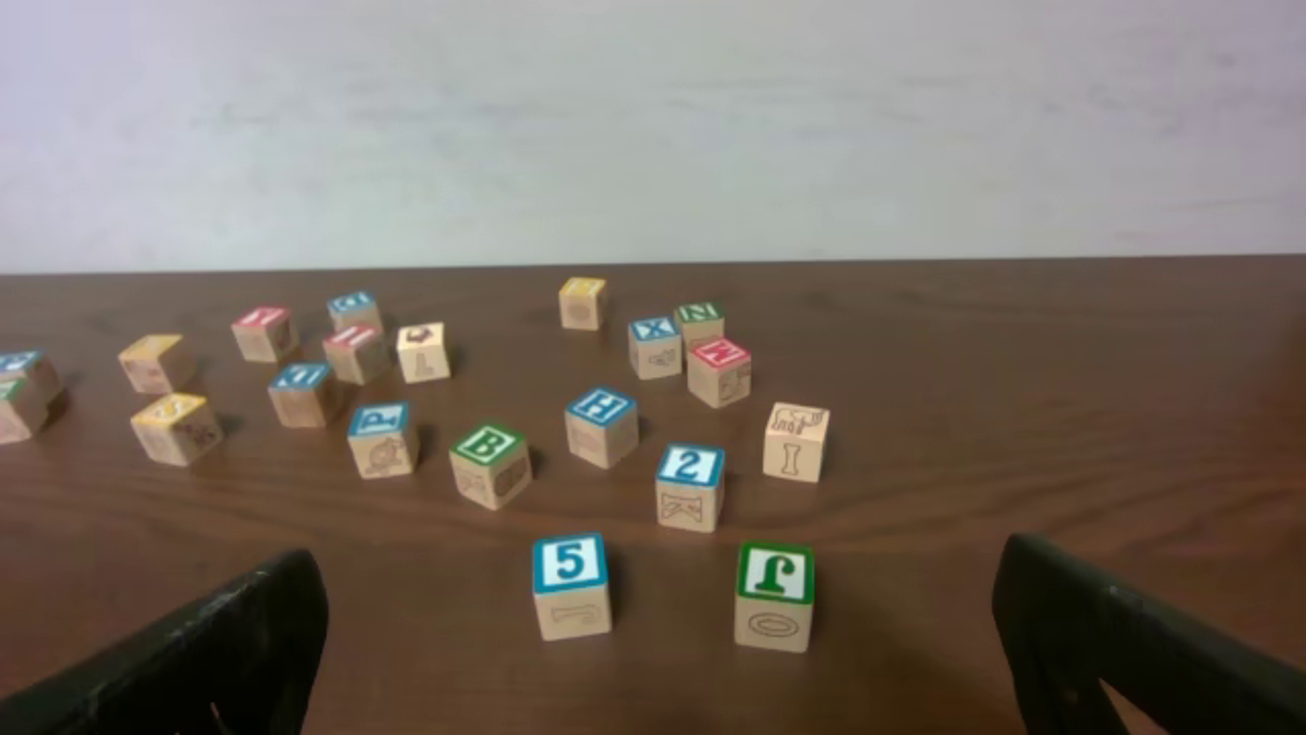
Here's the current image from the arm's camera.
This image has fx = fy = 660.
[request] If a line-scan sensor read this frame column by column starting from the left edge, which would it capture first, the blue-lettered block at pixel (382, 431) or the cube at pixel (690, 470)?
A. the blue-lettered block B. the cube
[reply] A
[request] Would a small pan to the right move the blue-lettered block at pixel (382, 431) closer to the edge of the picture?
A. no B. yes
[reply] B
